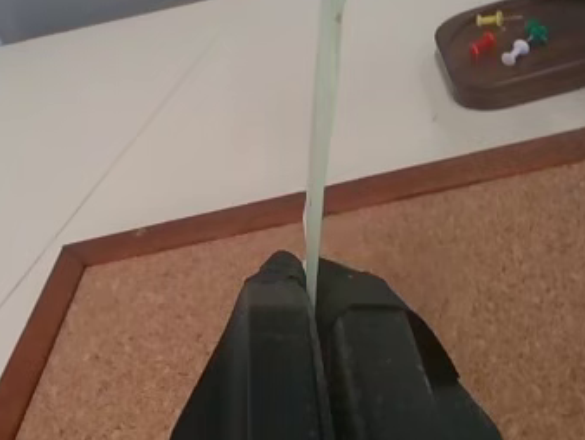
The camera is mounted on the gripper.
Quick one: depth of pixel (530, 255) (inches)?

8.8in

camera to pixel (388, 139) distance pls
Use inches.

13.0in

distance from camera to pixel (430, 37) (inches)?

15.9in

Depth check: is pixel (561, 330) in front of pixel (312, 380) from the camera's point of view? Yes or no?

no

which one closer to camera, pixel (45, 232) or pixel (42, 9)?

pixel (45, 232)

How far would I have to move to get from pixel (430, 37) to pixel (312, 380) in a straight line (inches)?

14.5in

